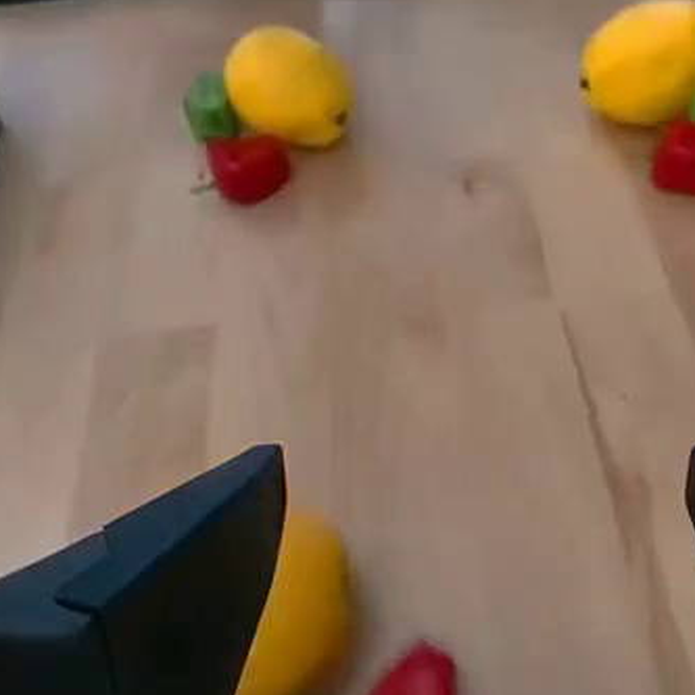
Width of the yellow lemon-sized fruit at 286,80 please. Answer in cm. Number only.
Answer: 6.2
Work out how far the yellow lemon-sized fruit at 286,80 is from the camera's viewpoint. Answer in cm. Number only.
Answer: 30.8
